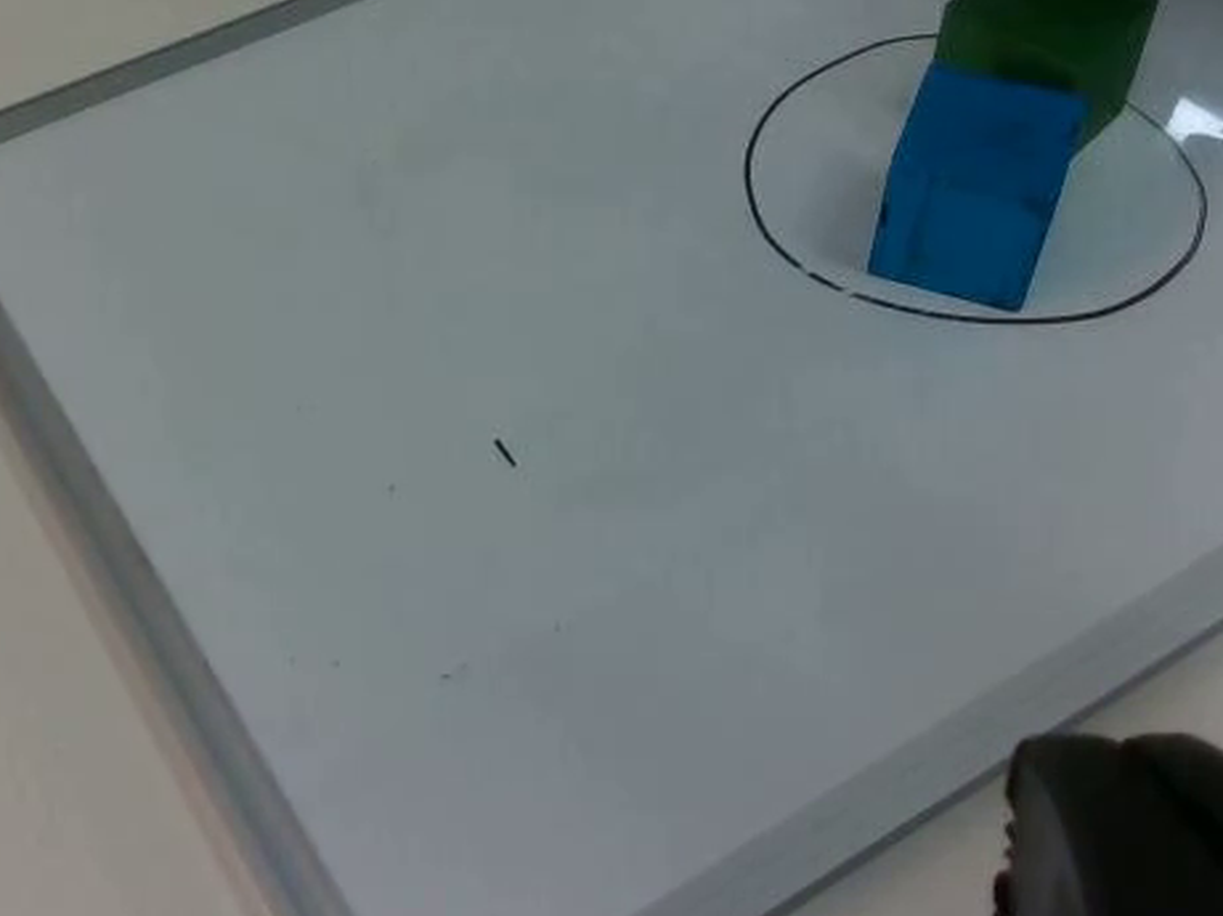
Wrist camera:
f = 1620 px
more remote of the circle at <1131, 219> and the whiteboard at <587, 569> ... the circle
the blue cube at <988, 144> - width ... 48 mm
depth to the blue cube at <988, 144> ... 486 mm
